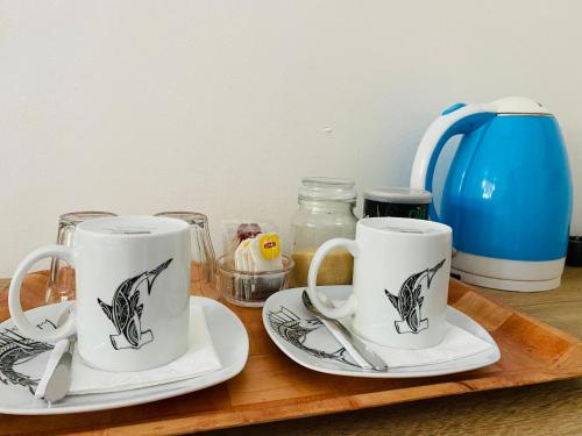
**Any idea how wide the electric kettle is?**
About 7.8 in

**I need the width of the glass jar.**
About 2.6 in

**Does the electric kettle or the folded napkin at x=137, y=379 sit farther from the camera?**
The electric kettle

